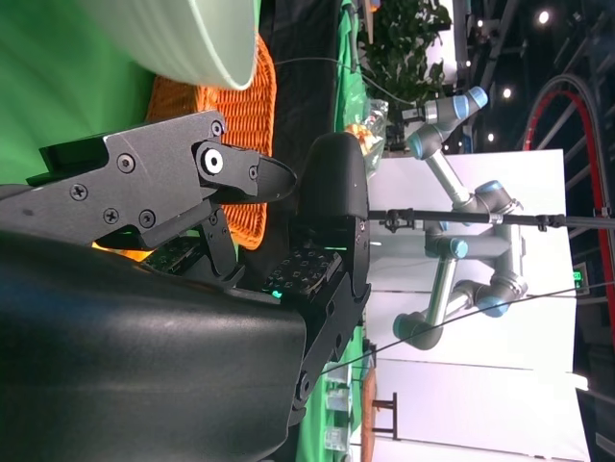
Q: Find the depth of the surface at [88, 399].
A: 60 millimeters.
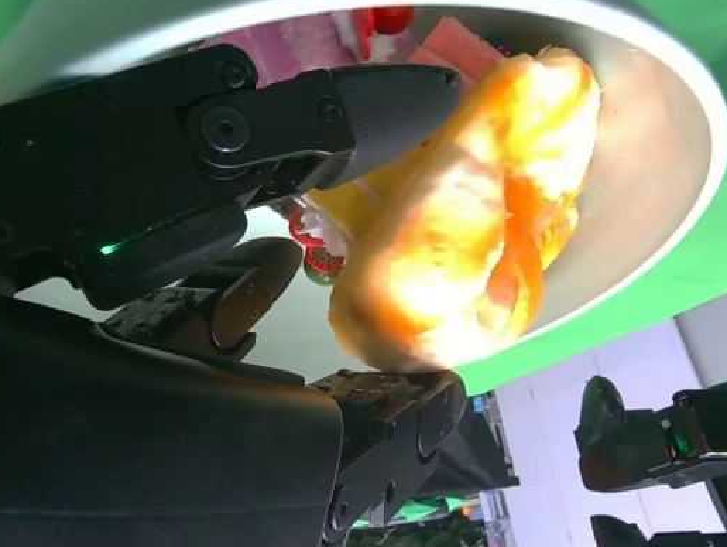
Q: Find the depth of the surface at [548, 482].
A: 2113 millimeters.
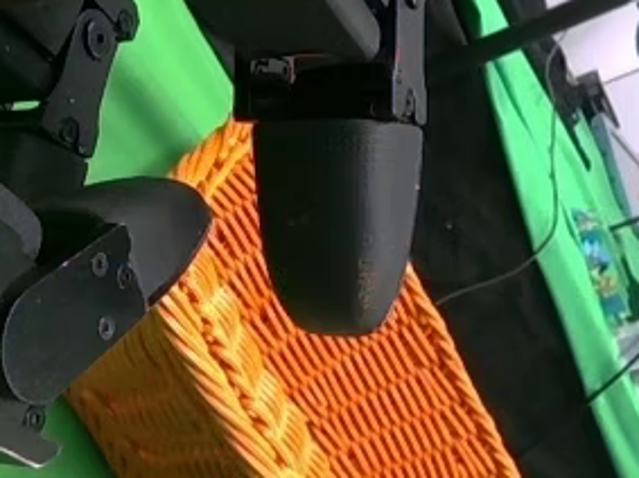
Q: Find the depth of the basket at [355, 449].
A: 471 millimeters.
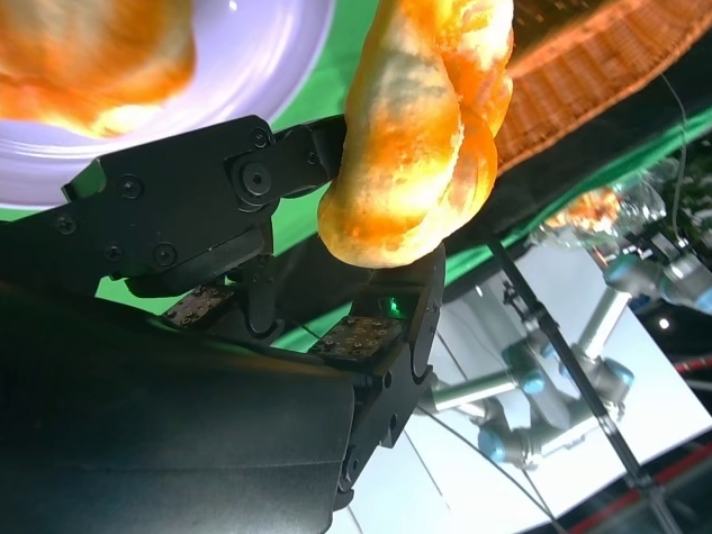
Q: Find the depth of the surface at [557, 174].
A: 853 millimeters.
